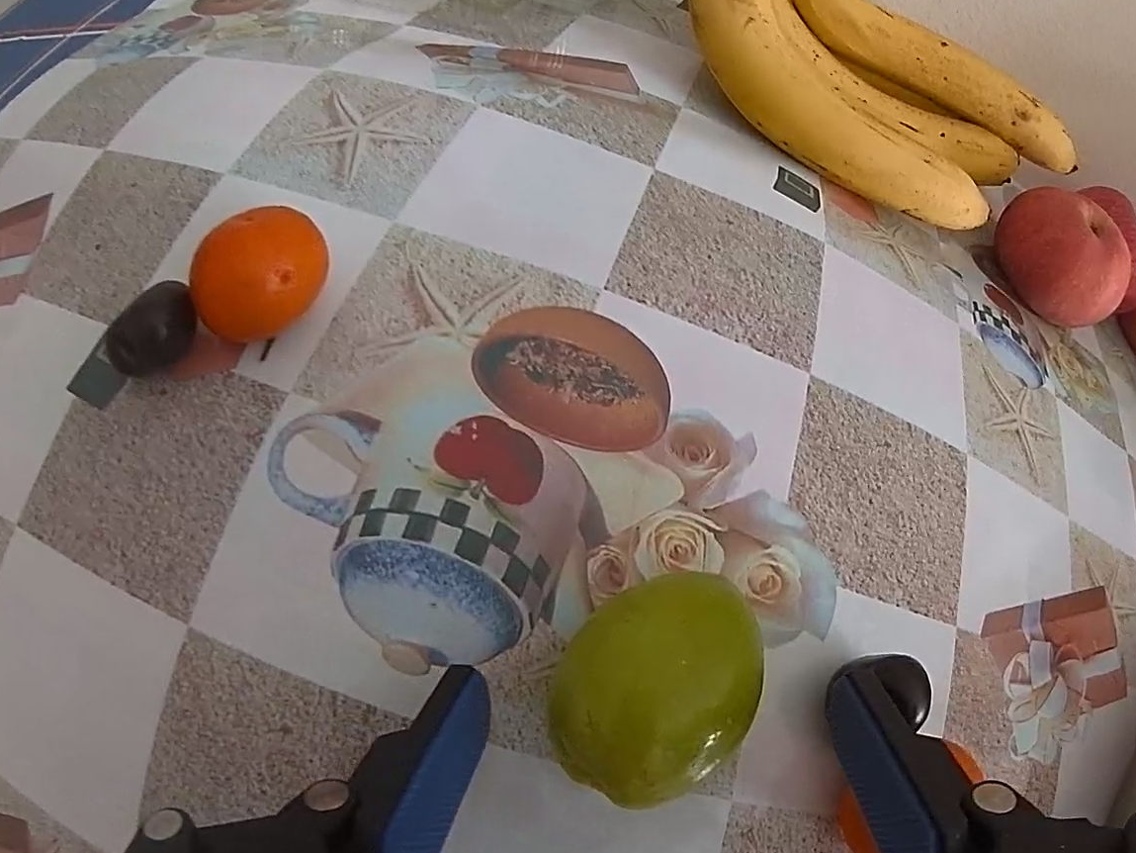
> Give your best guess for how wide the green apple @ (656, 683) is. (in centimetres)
approximately 4.8 centimetres
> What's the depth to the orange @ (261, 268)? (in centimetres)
approximately 10.8 centimetres
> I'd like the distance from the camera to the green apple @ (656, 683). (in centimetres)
approximately 10.3 centimetres
